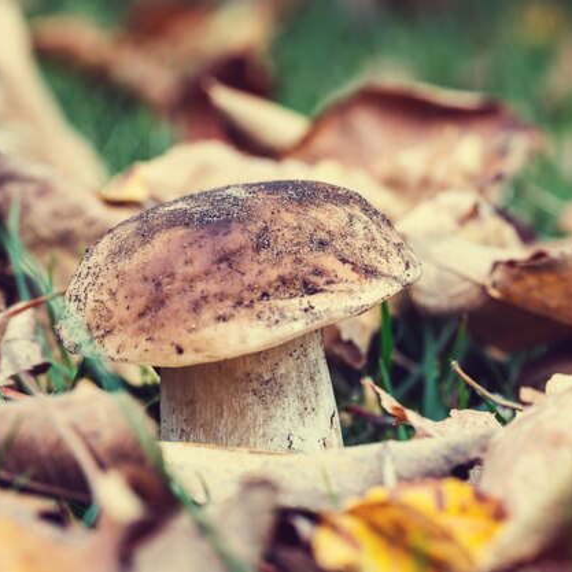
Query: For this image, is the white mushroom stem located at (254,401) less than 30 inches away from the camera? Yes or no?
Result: Yes.
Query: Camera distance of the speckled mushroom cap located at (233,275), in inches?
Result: 14.4
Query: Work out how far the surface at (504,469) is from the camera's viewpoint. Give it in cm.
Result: 34.5
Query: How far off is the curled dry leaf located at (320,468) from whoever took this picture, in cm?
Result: 35.2
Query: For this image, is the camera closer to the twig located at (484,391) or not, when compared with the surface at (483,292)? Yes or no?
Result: Yes.
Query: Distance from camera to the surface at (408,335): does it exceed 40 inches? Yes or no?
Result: No.
